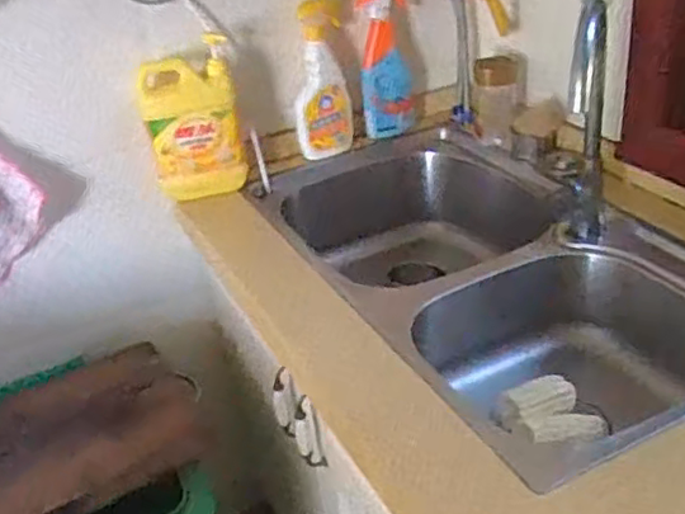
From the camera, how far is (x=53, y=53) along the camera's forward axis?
112.2 centimetres

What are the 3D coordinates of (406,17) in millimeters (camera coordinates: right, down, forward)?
(112, -417, 1322)

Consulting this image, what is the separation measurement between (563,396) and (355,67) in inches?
25.65

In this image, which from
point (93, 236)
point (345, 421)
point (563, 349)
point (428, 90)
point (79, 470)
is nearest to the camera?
point (345, 421)

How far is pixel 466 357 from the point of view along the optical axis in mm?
1002

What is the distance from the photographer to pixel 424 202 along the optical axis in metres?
1.326

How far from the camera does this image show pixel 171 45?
3.898ft

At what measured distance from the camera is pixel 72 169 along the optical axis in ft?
3.958

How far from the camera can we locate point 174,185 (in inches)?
47.73

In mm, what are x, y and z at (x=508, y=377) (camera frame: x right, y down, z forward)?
(217, 158, 1005)

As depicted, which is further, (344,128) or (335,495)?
(344,128)

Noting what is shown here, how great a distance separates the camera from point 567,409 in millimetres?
941

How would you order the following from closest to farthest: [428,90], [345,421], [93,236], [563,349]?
[345,421] < [563,349] < [93,236] < [428,90]

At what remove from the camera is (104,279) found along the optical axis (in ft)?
4.244

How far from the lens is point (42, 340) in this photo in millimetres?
1282

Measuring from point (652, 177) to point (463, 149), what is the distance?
1.173 feet

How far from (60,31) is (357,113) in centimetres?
50.3

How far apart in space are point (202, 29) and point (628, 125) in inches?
26.24

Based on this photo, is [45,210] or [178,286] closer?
[45,210]

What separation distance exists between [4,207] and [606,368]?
897mm

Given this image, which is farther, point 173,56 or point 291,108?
point 291,108

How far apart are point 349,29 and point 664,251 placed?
608 mm

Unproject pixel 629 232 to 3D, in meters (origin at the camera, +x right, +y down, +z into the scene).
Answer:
(0.401, -0.034, 1.069)
